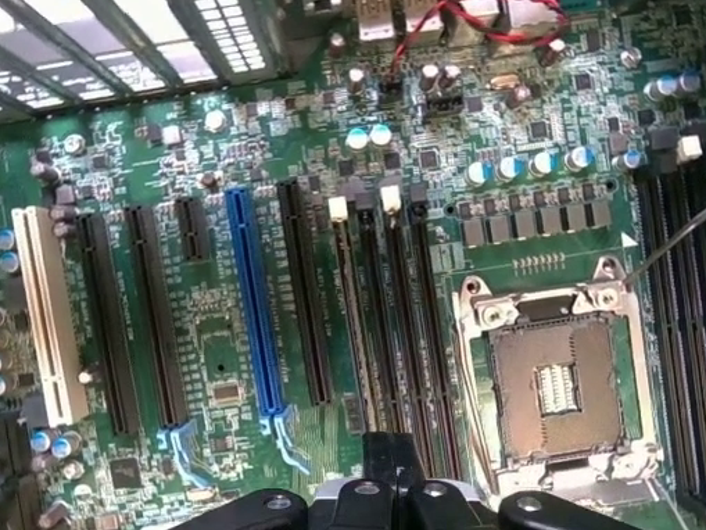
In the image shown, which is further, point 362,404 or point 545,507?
point 362,404

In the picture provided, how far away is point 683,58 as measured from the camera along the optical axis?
227 mm

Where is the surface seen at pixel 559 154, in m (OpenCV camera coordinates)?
(0.084, -0.045, 0.225)

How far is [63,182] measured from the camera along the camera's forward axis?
0.222 metres

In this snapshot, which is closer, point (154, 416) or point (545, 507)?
point (545, 507)

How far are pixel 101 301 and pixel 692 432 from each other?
0.248 meters

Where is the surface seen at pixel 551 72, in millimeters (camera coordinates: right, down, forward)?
(80, -78, 226)

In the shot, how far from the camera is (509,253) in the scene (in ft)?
0.735

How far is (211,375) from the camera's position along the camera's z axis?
0.222m

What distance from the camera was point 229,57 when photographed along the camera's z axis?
19.6cm

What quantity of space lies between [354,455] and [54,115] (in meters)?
0.186

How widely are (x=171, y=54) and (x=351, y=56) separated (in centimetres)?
7.1

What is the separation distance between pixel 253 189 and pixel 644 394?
18.2cm

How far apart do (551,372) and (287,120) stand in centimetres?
14.9

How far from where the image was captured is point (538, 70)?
22.6cm

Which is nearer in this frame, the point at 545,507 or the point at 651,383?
the point at 545,507

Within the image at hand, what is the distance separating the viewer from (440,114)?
0.718 feet

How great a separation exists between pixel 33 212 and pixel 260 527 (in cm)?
16.8

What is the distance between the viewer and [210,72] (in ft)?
0.694

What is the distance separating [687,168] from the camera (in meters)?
0.211

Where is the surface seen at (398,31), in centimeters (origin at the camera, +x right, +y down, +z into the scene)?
(1.8, -9.1, 21.9)
